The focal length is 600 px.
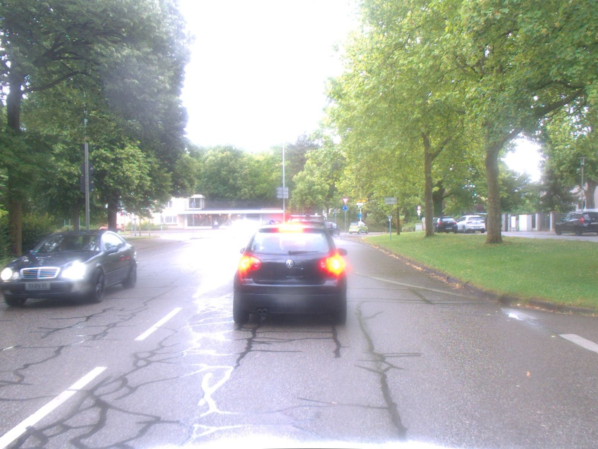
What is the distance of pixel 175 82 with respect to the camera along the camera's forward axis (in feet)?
66.9

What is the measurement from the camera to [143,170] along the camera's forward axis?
4278 cm

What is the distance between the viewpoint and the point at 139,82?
53.5 feet

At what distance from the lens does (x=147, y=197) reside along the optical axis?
4716cm

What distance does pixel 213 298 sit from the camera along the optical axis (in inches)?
480

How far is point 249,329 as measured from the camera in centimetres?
877

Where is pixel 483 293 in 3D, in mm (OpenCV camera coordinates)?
(4203, 1506, 13721)

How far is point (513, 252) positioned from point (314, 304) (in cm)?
1550

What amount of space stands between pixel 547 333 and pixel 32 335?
23.6 feet

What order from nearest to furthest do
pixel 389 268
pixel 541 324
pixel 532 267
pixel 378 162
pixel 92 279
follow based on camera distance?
1. pixel 541 324
2. pixel 92 279
3. pixel 532 267
4. pixel 389 268
5. pixel 378 162

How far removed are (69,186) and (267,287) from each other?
31916mm

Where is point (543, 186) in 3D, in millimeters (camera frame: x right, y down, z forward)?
(22955, -3387, 56104)

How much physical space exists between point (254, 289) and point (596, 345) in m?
4.57

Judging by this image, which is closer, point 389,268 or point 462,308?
point 462,308

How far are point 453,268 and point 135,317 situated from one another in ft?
36.2

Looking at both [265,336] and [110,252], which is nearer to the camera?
[265,336]

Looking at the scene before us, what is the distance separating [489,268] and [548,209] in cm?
4300

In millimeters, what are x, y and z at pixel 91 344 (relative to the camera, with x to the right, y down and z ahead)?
(-2644, 1447, 7735)

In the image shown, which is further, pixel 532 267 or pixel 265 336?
pixel 532 267

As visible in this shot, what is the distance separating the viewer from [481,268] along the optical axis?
17329 mm

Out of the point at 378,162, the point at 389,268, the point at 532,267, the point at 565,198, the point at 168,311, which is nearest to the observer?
the point at 168,311

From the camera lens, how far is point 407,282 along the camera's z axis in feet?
52.6

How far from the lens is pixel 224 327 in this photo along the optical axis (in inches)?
350
